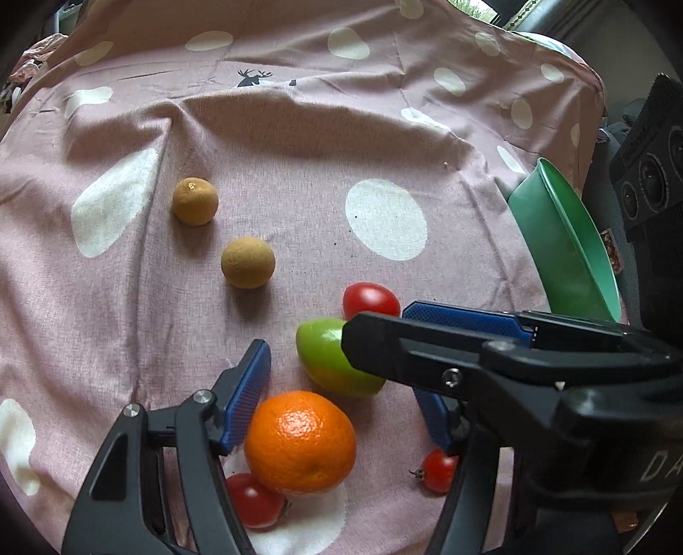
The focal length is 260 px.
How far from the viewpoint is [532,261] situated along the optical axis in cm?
18.1

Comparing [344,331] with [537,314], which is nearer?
[344,331]

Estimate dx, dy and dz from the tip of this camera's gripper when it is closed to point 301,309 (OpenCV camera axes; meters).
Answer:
(-0.021, -0.019, 0.004)

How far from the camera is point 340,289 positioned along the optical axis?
5.79 inches

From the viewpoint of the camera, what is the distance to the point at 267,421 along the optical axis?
7.9cm

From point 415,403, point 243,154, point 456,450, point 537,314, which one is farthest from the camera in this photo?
point 243,154

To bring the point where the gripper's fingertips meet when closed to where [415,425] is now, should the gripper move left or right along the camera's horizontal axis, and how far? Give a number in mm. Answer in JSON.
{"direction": "right", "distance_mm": 42}

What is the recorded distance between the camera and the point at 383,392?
0.131 metres

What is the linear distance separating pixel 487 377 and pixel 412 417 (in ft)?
0.340

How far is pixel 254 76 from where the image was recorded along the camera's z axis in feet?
0.651

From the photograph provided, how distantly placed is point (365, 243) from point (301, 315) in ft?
0.210

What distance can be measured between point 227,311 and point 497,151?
0.434 meters

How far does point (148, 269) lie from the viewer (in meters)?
0.094

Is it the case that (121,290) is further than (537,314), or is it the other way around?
(537,314)

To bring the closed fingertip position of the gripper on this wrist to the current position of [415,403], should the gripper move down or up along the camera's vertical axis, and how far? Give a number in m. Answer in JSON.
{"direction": "down", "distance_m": 0.036}

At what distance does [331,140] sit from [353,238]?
82 millimetres

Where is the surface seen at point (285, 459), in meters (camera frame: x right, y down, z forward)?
(-0.019, 0.059, 0.070)

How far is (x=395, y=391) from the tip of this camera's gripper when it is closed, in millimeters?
40

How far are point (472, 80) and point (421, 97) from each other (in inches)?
7.33

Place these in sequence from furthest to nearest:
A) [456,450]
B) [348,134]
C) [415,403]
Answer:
[348,134] > [415,403] > [456,450]

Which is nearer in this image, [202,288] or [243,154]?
[202,288]

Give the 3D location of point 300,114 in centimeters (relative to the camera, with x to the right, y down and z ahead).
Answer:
(-3.0, -11.9, 16.0)

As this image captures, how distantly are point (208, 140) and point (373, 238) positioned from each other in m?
0.131

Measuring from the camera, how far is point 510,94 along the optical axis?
35.8cm

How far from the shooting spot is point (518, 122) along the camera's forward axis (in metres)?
0.378

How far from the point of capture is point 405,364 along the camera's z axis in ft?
0.200

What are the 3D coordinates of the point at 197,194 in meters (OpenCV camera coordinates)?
(-0.074, -0.043, 0.114)
